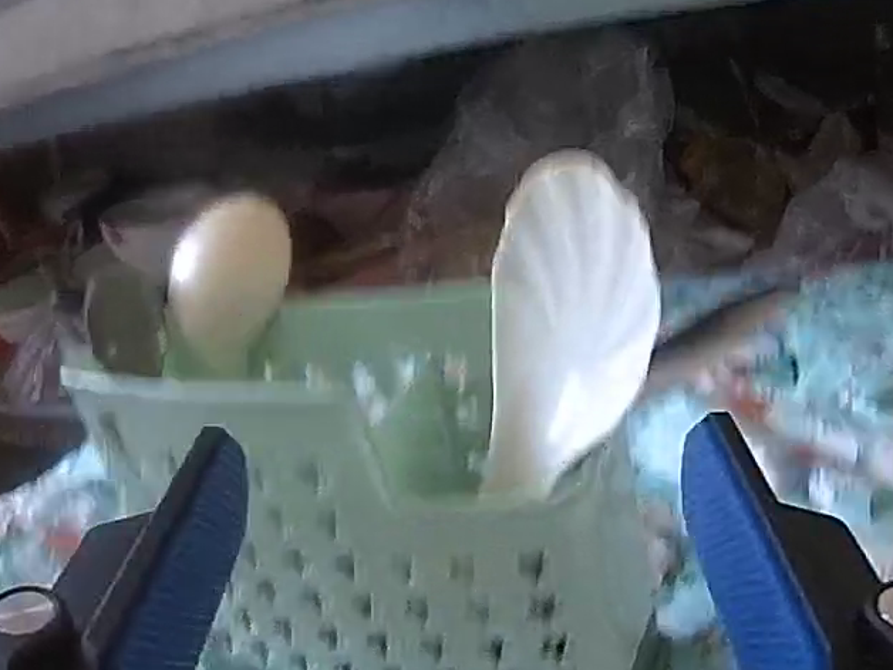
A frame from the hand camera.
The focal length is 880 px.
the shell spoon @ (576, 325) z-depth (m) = 0.22
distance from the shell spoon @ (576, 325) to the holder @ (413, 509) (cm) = 6
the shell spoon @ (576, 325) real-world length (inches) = 3
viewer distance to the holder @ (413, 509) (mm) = 221
